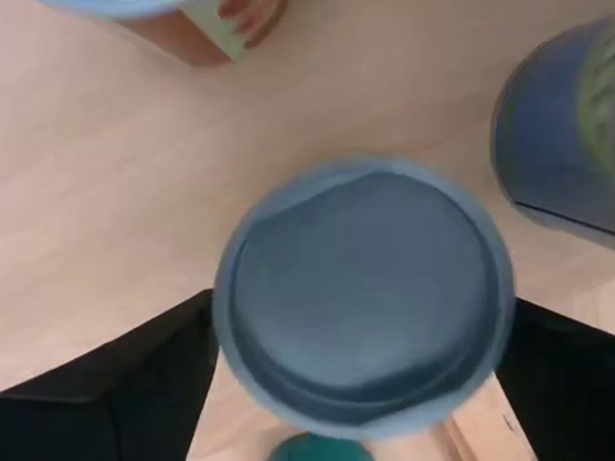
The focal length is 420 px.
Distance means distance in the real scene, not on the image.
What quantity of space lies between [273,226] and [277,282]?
13mm

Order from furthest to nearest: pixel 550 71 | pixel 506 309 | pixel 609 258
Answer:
pixel 609 258
pixel 550 71
pixel 506 309

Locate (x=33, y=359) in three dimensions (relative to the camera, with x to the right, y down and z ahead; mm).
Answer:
(-102, 48, 155)

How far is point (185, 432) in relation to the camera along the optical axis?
0.084 metres

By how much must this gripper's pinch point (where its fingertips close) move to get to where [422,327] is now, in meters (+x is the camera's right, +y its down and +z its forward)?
(0.013, 0.003, -0.015)

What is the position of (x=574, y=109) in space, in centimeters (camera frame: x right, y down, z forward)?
(6.3, -2.8, 9.5)

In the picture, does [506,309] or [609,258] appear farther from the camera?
[609,258]

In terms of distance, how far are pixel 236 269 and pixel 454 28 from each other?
0.102m

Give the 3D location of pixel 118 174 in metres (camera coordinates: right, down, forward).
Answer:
(-0.064, -0.019, 0.141)

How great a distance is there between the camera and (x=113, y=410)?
6.0 centimetres

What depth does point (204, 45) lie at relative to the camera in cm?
10.5

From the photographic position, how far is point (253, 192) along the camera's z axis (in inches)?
5.57

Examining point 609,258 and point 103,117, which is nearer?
point 103,117

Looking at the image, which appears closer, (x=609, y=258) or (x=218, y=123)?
(x=218, y=123)

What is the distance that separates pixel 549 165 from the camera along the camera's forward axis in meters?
0.107

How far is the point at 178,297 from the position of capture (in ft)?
0.491

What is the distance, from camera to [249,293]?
9.3 centimetres

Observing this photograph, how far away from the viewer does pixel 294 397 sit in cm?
9.2

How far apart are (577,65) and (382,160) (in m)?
0.055

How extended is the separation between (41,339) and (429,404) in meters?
0.141

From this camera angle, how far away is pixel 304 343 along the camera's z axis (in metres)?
0.095

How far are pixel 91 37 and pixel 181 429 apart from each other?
0.397 feet

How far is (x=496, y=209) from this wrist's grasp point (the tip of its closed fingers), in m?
0.066

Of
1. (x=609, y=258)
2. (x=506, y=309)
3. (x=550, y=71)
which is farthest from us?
(x=609, y=258)

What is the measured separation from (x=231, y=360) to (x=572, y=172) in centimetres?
9.2

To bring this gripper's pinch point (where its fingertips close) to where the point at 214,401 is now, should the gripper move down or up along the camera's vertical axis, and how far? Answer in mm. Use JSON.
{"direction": "down", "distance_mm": 46}

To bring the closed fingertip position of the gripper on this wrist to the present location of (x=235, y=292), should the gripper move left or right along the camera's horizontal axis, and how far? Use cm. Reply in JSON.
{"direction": "left", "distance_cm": 2.9}
